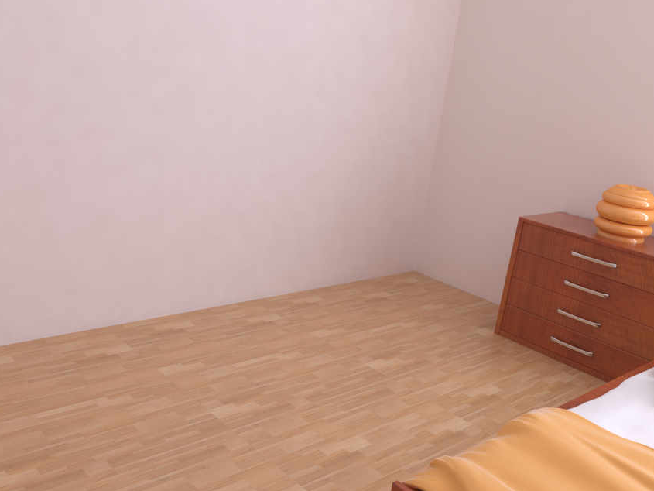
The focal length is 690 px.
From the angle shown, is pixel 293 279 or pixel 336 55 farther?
pixel 293 279

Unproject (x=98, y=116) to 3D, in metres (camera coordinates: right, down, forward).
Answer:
(-0.91, -0.51, 2.71)

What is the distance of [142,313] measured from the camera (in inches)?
123

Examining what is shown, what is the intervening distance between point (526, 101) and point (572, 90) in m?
0.26

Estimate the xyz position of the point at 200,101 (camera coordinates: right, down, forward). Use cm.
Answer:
(-55, -63, 301)

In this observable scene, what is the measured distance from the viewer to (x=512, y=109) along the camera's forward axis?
383cm

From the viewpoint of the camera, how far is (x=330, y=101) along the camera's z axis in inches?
139

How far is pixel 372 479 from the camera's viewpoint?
2.17 m

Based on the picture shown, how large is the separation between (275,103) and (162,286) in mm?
1019

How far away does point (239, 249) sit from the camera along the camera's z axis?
11.2 feet

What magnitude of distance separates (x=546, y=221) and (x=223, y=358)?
1685mm

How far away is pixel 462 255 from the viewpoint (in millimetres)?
4162

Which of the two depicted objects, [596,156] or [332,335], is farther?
[596,156]

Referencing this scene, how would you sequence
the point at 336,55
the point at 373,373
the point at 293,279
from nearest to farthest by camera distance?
the point at 373,373
the point at 336,55
the point at 293,279

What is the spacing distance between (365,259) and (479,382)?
4.24 ft

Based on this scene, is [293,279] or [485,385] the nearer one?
[485,385]

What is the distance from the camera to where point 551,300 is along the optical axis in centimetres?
332

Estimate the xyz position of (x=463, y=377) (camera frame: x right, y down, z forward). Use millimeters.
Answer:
(592, 574, 2995)

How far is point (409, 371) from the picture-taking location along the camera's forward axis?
2984mm

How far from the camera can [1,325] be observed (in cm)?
268

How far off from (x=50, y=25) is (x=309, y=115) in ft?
4.41

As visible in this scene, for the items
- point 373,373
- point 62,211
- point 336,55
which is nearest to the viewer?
point 62,211

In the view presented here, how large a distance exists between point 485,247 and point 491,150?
0.56 m
